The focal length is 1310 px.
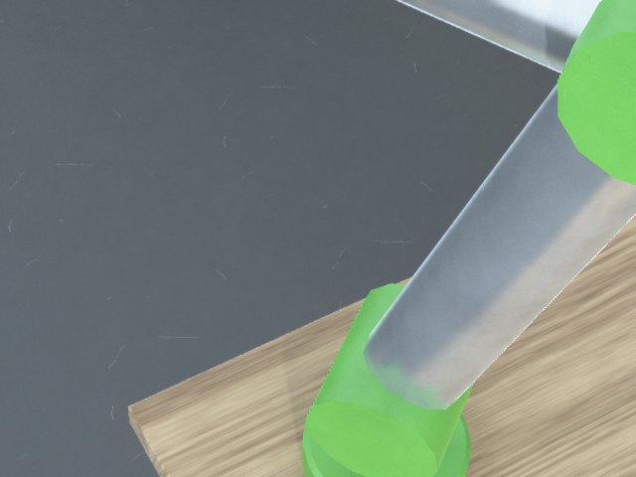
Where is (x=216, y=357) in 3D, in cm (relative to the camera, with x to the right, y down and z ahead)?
(-15.7, 18.4, 202.6)

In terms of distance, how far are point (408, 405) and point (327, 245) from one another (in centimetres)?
130.7

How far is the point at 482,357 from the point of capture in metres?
0.81

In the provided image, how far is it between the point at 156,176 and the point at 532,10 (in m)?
1.68

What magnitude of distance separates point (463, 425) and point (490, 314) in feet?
0.85

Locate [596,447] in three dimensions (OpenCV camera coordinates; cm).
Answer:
(21.9, 16.5, 103.1)

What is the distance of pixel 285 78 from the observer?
7.854 feet

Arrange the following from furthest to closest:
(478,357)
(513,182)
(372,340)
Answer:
1. (372,340)
2. (478,357)
3. (513,182)

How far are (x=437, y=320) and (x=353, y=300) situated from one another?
1317 millimetres

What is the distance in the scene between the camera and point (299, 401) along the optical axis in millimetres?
1042

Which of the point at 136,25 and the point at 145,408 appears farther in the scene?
the point at 136,25

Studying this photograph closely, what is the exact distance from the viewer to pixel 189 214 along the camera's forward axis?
2192 mm

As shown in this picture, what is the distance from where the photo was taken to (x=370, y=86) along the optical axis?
2.39m

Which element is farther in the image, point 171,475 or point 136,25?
point 136,25

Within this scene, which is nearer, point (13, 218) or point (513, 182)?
point (513, 182)

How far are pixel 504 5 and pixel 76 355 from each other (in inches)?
59.39

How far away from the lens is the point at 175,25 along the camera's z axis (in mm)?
2461

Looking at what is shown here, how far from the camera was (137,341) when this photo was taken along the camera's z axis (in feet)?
6.68

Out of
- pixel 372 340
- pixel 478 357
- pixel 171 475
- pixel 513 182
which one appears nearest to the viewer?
pixel 513 182

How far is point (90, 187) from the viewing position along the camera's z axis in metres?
2.22

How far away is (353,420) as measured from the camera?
881 millimetres

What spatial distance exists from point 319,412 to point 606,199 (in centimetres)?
31.2

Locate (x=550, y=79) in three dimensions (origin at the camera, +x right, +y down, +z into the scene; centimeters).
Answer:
(43.0, -29.5, 242.8)
